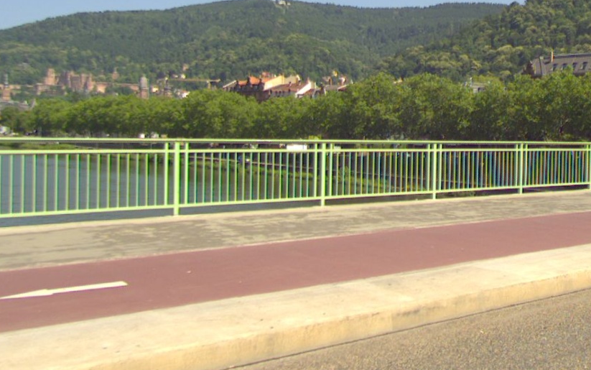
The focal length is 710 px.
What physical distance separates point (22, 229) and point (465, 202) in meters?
6.97

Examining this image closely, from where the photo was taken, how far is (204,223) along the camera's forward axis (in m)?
9.66

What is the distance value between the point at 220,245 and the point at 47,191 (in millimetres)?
2606

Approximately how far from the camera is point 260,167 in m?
11.0

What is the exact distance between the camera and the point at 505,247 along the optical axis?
7884mm

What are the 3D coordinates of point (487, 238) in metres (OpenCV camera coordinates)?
(2.34, 0.64, 8.50)

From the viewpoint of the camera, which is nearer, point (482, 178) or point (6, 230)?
point (6, 230)

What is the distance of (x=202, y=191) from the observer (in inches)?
410

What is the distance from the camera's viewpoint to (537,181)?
47.6 feet

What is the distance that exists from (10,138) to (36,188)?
0.68 m

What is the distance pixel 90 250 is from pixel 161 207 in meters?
2.46

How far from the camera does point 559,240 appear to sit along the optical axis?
8530mm

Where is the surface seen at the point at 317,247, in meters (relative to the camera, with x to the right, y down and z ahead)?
(0.26, 0.66, 7.96)

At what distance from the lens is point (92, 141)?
379 inches

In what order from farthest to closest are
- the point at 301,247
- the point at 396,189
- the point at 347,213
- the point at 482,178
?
the point at 482,178
the point at 396,189
the point at 347,213
the point at 301,247

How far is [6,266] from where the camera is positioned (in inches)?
273

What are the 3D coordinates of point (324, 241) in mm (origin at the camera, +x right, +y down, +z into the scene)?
(360, 620, 8385)

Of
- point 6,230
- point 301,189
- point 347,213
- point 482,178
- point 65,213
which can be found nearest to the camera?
point 6,230

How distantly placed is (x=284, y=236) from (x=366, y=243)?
1.05 m

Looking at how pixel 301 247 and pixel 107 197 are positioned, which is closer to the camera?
pixel 301 247

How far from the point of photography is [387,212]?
10.9 metres

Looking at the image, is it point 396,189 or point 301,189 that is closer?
point 301,189

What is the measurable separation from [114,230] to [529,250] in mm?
4913
